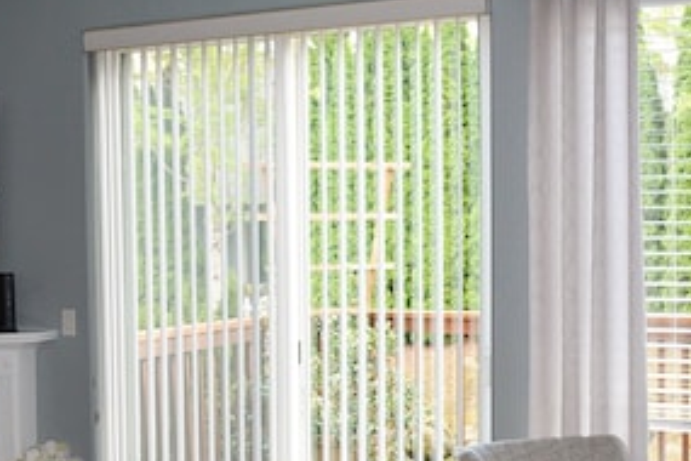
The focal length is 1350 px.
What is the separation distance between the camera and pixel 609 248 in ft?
15.2

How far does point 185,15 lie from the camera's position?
18.4 feet

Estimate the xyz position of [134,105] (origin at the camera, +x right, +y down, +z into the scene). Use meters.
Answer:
(-0.90, -0.53, 5.76)

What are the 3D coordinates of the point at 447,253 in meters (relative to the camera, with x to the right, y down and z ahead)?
(0.38, 0.09, 5.08)

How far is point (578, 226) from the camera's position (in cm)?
472

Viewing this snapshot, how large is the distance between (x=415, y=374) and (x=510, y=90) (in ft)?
3.64

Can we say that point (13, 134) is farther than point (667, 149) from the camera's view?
Yes

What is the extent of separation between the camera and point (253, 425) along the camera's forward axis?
17.9 feet

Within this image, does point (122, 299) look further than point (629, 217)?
Yes

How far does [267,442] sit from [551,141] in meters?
1.70

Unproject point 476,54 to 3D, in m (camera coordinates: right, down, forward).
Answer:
(0.48, -0.64, 5.06)

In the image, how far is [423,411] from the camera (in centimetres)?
512

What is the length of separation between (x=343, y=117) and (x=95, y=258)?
133 cm

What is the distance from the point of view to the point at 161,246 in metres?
5.67

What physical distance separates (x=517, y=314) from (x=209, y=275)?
133 centimetres

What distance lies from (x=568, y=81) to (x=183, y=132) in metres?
1.70

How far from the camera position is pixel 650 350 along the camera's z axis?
4838mm

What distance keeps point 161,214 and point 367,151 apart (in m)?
1.00

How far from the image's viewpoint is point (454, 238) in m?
5.07

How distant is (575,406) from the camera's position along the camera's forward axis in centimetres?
468

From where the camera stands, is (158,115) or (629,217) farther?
(158,115)
